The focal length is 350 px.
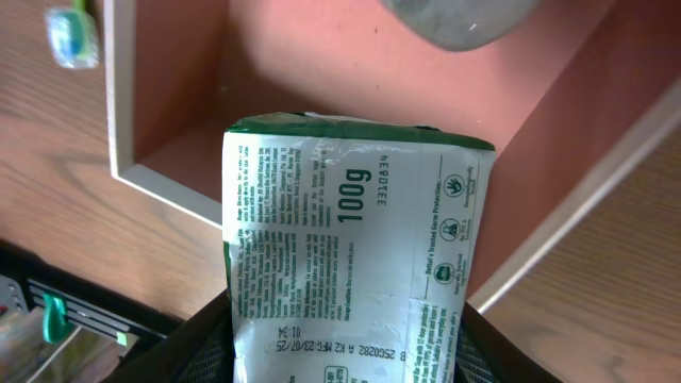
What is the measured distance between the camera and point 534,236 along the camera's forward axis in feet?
0.46

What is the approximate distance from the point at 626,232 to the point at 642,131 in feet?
0.49

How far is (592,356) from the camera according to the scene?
11.13 inches

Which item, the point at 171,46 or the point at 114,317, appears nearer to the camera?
the point at 171,46

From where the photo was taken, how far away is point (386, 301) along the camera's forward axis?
0.242ft

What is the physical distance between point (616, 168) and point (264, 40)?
0.608 feet

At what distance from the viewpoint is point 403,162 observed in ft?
0.22

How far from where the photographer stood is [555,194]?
0.14 meters

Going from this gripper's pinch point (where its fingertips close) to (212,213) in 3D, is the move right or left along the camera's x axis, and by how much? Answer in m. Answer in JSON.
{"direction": "left", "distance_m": 0.063}

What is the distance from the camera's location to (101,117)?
0.874ft

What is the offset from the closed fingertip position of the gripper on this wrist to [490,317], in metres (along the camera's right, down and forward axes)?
(0.127, 0.071, 0.190)

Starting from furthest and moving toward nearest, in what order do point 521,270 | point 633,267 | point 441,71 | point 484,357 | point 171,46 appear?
point 633,267 > point 441,71 > point 171,46 > point 521,270 > point 484,357

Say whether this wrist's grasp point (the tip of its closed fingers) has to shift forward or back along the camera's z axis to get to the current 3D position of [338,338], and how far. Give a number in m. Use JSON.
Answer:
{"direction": "back", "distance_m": 0.019}

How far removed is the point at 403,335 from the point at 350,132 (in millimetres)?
45

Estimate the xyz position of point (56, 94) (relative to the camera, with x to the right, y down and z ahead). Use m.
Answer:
(-0.217, -0.074, 0.265)

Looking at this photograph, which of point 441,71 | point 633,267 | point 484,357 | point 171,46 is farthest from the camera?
point 633,267

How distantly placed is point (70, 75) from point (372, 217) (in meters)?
0.29

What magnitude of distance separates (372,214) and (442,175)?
0.61 inches

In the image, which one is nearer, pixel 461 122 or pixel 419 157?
pixel 419 157

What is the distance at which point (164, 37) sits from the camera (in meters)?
0.16

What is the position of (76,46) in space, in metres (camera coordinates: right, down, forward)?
(-0.171, -0.094, 0.223)

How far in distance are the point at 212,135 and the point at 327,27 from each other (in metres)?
0.10

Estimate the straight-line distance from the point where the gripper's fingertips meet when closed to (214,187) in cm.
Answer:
11.9

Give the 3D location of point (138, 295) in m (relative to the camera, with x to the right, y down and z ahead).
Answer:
(-0.223, 0.118, 0.385)

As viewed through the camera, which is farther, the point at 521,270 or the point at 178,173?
the point at 178,173

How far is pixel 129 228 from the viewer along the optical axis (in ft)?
1.08

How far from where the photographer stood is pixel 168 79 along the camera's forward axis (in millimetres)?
175
